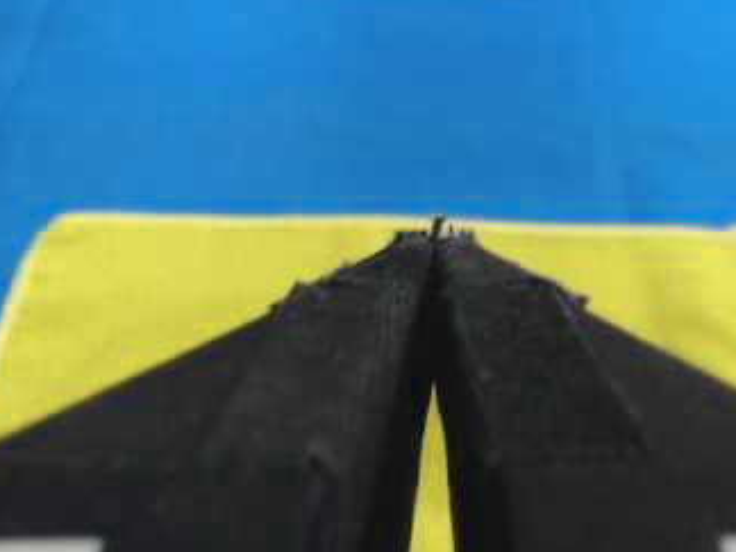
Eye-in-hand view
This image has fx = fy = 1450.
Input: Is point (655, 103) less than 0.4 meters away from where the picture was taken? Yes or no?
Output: No
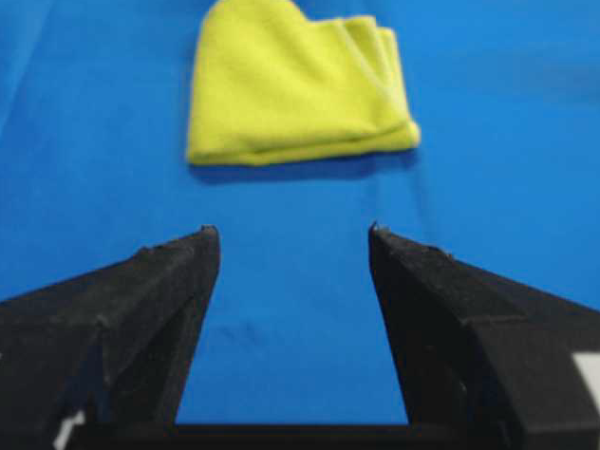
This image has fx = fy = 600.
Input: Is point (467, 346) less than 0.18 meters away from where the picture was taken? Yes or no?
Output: Yes
